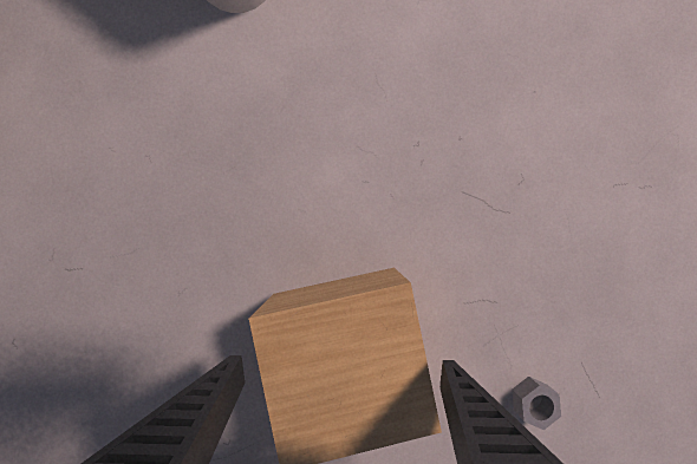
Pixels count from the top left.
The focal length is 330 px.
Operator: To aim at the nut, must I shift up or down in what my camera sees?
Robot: Down.
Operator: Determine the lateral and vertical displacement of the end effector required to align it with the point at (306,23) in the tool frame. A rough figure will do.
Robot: 0.02 m left and 0.13 m up.
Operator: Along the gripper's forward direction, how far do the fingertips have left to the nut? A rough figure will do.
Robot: Roughly 0.03 m.
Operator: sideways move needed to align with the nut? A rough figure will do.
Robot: 0.10 m right.
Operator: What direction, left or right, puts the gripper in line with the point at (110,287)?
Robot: Left.
